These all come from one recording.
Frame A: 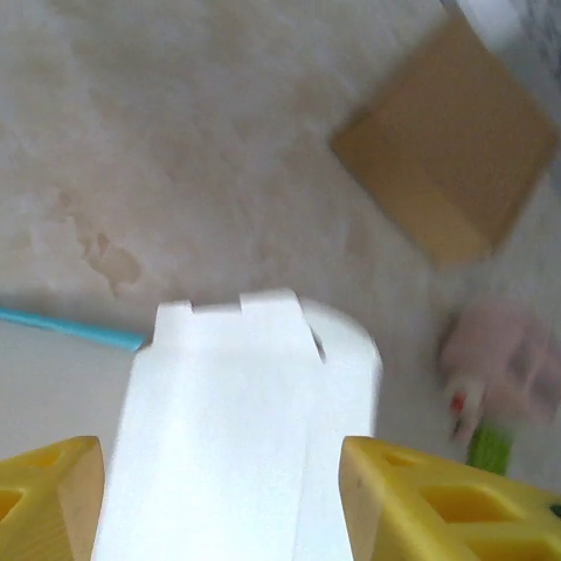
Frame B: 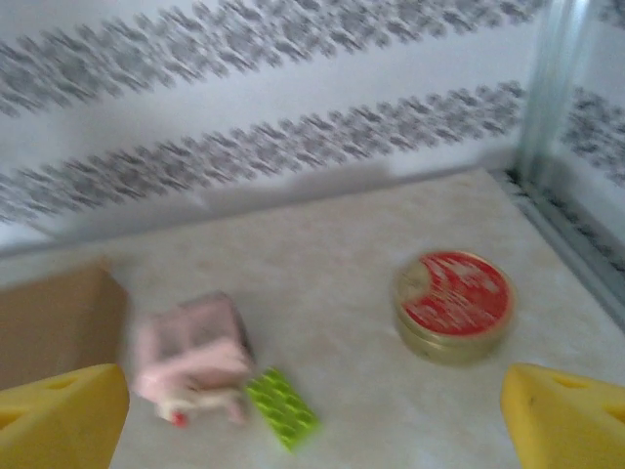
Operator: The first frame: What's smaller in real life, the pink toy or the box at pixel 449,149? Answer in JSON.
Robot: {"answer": "pink toy"}
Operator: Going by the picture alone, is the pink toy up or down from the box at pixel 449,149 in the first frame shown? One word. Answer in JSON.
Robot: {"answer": "down"}
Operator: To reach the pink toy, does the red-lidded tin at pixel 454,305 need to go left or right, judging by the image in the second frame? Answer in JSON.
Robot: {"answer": "left"}
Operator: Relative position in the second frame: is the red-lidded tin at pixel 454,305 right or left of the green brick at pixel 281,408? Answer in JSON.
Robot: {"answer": "right"}
